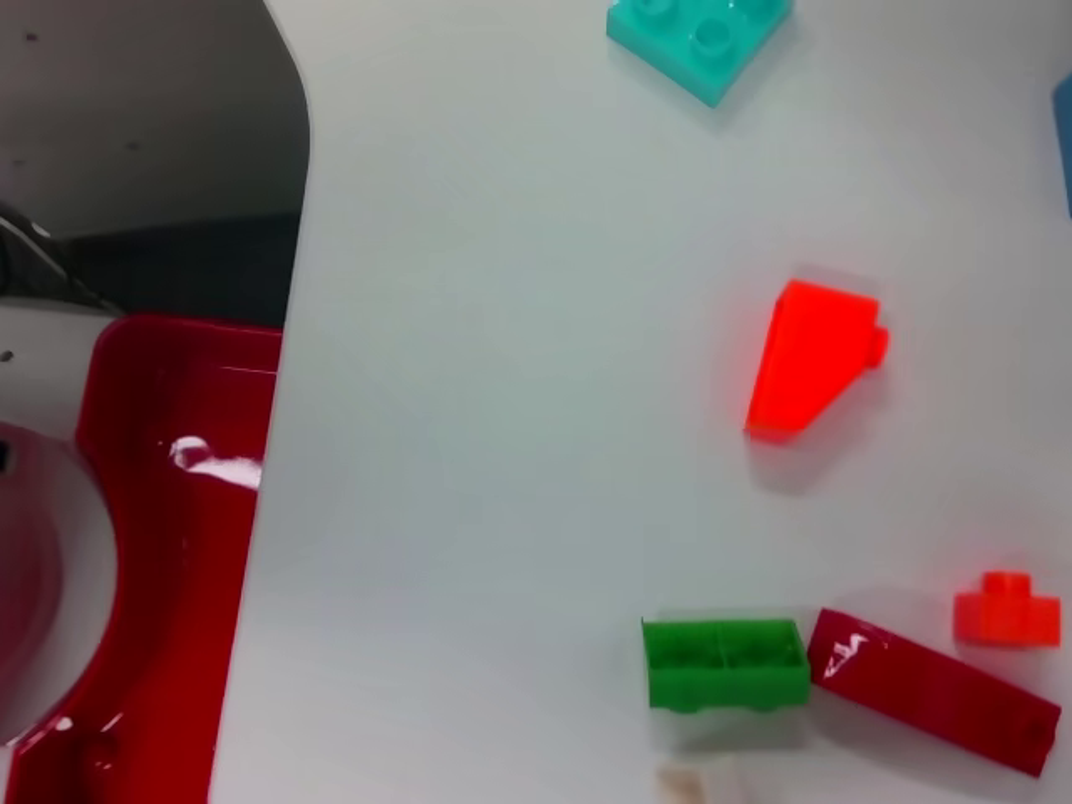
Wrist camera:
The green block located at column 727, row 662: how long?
About 3.1cm
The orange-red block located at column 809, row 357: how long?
About 3.0cm
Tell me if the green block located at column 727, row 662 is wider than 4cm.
No
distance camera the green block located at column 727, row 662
About 19.8cm
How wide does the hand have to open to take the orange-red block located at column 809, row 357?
About 2.0cm
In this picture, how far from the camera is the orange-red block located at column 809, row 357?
About 20.7cm
